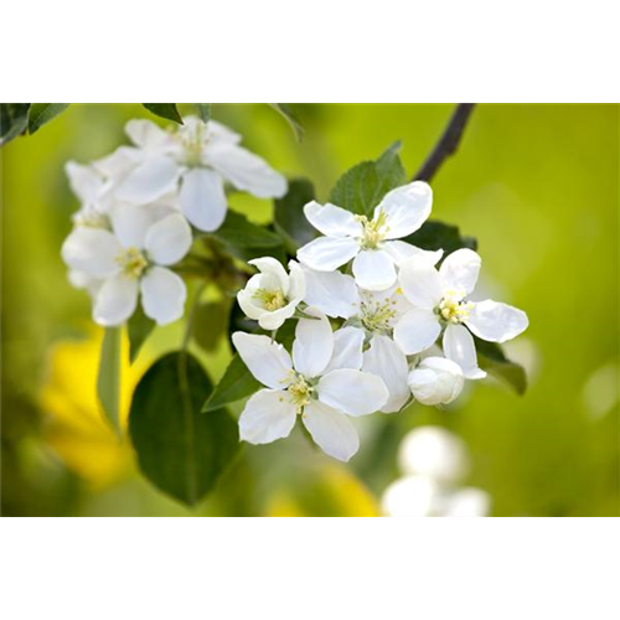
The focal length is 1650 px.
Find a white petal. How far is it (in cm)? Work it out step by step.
Pixel: (246, 170)
Edges: (206, 146), (285, 192)
Size in pixels = sqrt((285 - 206)**2 + (192 - 146)**2) = 91 px
True size ~ 2.6 cm
Distance from the camera = focal length * true size / size in pixels = 1650 * 2.6 / 91 = 47.1 cm
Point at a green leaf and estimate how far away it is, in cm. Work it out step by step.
Pixel: (180, 429)
Edges: (164, 357), (196, 502)
Size in pixels = sqrt((196 - 164)**2 + (502 - 357)**2) = 148 px
True size ~ 4.3 cm
Distance from the camera = focal length * true size / size in pixels = 1650 * 4.3 / 148 = 47.9 cm
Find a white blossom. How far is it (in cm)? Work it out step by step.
Pixel: (196, 169)
Edges: (137, 155), (287, 184)
Size in pixels = sqrt((287 - 137)**2 + (184 - 155)**2) = 153 px
True size ~ 4.3 cm
Distance from the camera = focal length * true size / size in pixels = 1650 * 4.3 / 153 = 46.4 cm
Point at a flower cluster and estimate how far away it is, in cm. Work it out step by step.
Pixel: (365, 325)
Edges: (241, 417), (471, 251)
Size in pixels = sqrt((471 - 241)**2 + (417 - 251)**2) = 284 px
True size ~ 6.8 cm
Distance from the camera = focal length * true size / size in pixels = 1650 * 6.8 / 284 = 39.5 cm
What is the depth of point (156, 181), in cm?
45.0
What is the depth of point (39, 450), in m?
0.683
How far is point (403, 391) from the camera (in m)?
0.389
